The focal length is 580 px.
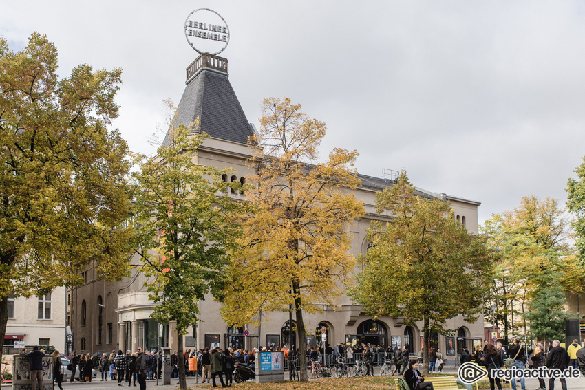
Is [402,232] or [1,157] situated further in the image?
[402,232]

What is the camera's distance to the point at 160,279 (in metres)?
22.5

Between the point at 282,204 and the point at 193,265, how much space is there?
215 inches

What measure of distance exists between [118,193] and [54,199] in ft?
8.70

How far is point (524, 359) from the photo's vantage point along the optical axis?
32.3 metres

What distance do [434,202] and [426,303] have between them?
581 cm

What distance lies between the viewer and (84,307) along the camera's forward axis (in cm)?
5831

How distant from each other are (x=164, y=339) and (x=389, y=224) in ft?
53.9

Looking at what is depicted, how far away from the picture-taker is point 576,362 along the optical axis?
24.6 m

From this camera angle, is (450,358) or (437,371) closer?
(437,371)

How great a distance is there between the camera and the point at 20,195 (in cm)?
1728

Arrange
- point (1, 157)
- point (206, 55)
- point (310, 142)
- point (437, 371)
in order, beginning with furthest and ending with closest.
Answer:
point (206, 55) > point (437, 371) > point (310, 142) > point (1, 157)

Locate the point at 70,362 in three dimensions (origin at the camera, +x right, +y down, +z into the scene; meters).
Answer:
(-12.78, 9.63, 33.66)

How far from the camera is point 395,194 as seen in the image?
32.1 metres

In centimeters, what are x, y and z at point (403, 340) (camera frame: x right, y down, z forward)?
(900, 1176, 4731)

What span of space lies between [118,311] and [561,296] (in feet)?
114

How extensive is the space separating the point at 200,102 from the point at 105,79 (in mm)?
21768

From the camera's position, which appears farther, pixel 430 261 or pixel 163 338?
pixel 163 338

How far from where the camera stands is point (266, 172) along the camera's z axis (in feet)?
87.1

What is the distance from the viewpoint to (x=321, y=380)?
89.9ft

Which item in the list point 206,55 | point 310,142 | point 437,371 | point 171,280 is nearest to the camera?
point 171,280

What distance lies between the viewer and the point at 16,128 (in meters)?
18.9

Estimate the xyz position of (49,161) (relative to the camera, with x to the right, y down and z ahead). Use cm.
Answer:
(-760, -106, 1830)
